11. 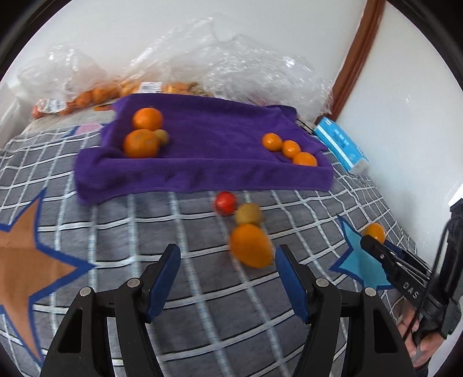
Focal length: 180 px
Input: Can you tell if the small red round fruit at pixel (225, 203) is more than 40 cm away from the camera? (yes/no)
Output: No
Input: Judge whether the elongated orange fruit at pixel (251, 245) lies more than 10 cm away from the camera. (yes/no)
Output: Yes
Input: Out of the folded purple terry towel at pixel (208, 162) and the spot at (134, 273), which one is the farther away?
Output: The folded purple terry towel at pixel (208, 162)
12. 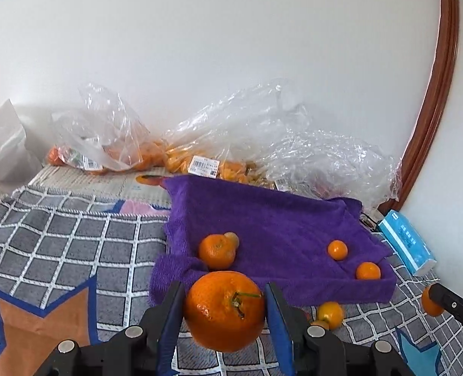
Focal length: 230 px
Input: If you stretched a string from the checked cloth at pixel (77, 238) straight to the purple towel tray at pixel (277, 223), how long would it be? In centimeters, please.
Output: 30 cm
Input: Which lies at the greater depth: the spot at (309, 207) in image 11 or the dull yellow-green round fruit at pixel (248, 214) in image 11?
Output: The spot at (309, 207) in image 11
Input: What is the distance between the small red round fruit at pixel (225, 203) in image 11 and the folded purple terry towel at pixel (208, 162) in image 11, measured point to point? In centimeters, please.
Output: 4 cm
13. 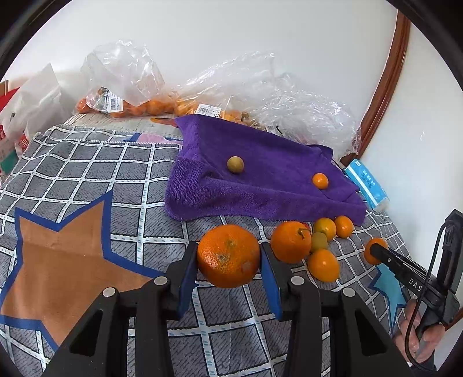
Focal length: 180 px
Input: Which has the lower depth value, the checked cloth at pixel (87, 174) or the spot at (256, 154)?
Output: The checked cloth at pixel (87, 174)
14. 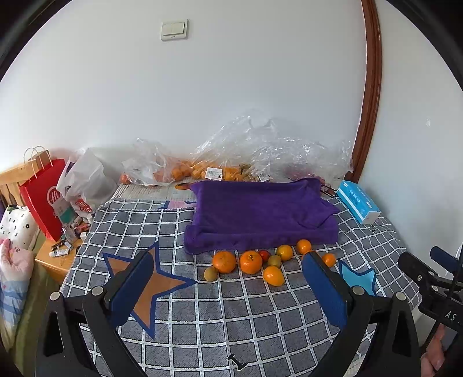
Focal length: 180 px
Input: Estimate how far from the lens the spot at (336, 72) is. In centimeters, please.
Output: 46 cm
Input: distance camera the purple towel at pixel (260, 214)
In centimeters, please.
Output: 44 cm
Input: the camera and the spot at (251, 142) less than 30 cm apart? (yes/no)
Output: No
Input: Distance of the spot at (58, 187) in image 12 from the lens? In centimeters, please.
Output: 30 cm
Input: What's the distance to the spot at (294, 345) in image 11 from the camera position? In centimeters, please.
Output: 10 cm
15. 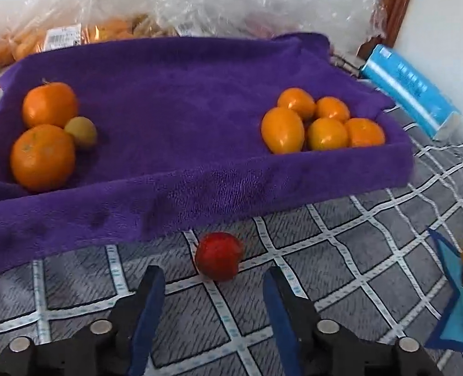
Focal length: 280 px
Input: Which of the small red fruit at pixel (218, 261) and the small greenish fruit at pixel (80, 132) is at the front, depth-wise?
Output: The small red fruit
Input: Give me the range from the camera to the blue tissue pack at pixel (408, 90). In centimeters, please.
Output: 32 cm
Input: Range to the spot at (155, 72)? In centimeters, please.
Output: 26 cm
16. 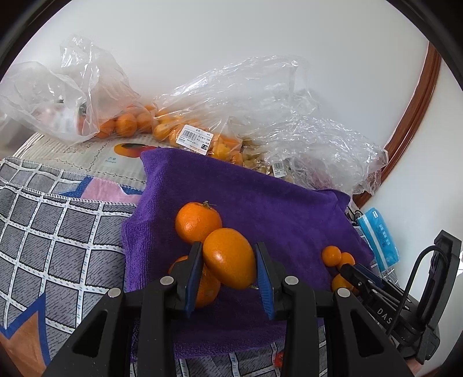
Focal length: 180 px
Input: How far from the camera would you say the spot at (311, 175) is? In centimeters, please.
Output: 33 cm
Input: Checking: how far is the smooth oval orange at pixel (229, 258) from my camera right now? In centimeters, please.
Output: 10 cm
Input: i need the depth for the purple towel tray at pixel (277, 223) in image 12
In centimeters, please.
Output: 38 cm
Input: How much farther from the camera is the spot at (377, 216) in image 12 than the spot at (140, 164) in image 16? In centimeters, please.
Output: 38 cm
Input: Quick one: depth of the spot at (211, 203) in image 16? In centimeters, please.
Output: 21 cm
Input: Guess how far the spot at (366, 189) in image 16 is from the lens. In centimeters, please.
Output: 43 cm
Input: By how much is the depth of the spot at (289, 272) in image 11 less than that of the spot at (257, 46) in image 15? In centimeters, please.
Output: 22 cm
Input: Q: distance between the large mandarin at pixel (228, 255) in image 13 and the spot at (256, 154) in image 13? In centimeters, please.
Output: 27 cm
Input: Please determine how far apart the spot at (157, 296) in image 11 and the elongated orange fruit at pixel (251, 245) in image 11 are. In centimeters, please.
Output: 9 cm
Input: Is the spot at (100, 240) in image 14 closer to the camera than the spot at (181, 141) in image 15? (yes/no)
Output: No
